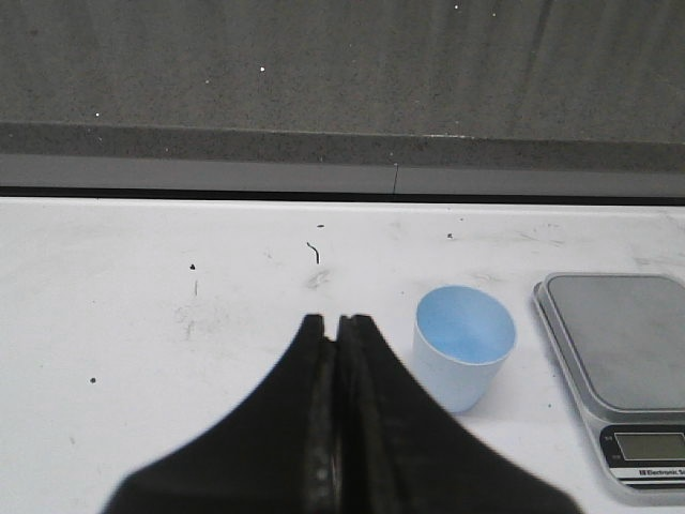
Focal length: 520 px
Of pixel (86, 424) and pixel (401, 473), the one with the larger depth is pixel (86, 424).
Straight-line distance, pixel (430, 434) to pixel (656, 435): 41 centimetres.
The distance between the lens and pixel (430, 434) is 7 centimetres.
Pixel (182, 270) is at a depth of 53 centimetres.
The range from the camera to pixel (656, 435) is 39 centimetres.
